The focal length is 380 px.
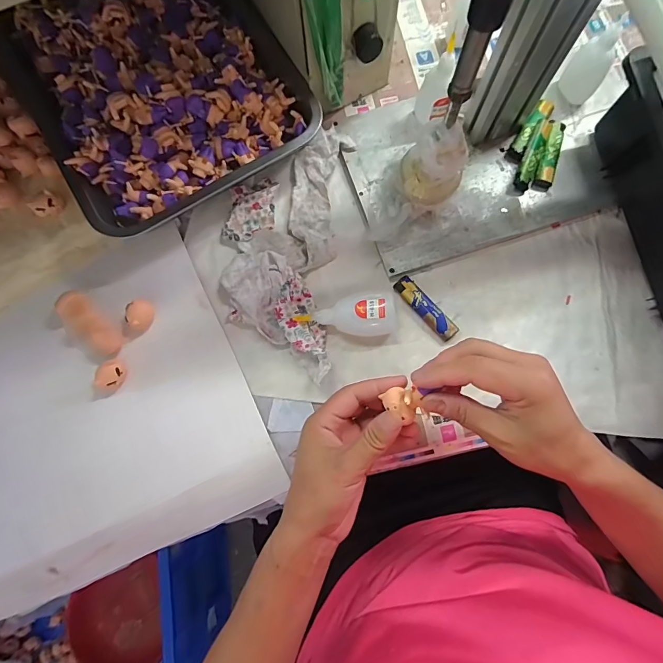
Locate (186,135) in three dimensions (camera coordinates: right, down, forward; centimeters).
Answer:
(-15.5, -21.3, 40.6)

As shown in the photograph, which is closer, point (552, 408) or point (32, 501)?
point (552, 408)

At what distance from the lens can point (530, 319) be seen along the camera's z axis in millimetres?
398

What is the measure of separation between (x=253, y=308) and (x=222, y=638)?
27.5 cm

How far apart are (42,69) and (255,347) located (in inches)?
15.38

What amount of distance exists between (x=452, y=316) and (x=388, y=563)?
0.262m

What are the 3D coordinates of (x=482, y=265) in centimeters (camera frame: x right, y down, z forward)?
(16.6, -7.3, 40.8)

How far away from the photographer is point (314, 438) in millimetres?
305

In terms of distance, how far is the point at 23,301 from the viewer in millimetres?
410

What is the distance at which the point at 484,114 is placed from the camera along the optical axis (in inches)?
15.16

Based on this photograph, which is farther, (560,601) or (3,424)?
(3,424)

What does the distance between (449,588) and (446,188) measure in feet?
1.206

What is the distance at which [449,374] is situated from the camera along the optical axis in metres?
0.268

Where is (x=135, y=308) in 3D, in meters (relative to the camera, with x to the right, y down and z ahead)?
(-0.197, -0.025, 0.396)

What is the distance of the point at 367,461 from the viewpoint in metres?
0.292

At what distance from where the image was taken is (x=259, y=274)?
0.402 m

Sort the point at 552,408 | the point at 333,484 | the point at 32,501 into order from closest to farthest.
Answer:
the point at 552,408, the point at 333,484, the point at 32,501

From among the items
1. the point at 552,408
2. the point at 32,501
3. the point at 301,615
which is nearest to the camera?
the point at 552,408

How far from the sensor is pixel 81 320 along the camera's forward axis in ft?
1.336

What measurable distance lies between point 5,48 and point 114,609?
3.316 ft

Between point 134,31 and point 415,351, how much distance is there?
18.55 inches

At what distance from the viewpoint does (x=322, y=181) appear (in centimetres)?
42.3
